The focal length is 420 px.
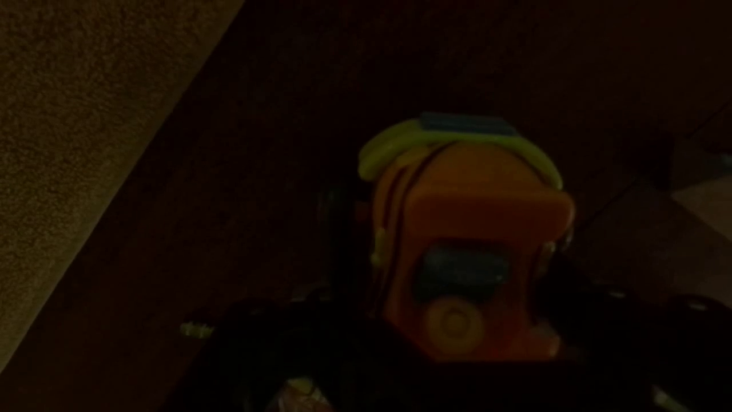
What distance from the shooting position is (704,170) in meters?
0.16

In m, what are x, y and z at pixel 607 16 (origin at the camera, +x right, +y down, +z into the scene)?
(0.086, -0.070, 0.152)

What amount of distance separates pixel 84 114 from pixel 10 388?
0.585ft

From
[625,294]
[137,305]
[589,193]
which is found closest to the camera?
[625,294]

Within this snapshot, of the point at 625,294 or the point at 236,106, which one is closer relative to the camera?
the point at 625,294

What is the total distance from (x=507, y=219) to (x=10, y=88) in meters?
0.18

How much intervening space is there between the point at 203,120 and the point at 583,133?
0.15 metres

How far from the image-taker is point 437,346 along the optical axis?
13.6 cm

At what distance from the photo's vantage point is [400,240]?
132 mm

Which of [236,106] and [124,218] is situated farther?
[124,218]

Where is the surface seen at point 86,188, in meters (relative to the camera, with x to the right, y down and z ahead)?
(-0.116, -0.008, 0.172)

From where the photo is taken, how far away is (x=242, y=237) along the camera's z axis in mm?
189

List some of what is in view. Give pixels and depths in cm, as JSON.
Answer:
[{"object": "toy car", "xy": [486, 214], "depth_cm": 12.4}]

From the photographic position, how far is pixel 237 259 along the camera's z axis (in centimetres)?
19.5

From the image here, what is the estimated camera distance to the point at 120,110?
0.512 ft

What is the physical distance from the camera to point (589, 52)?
15.7cm

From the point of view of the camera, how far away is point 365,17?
0.15m

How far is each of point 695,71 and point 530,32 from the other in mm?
67
